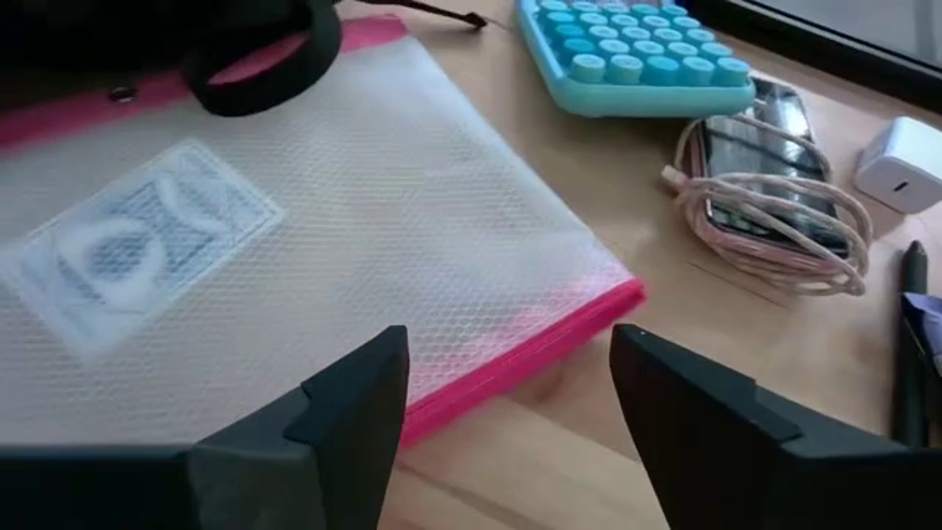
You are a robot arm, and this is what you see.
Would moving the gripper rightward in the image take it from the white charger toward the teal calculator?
no
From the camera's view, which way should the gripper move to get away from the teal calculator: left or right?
left
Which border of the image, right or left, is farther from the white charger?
left
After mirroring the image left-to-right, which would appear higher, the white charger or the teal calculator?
the teal calculator
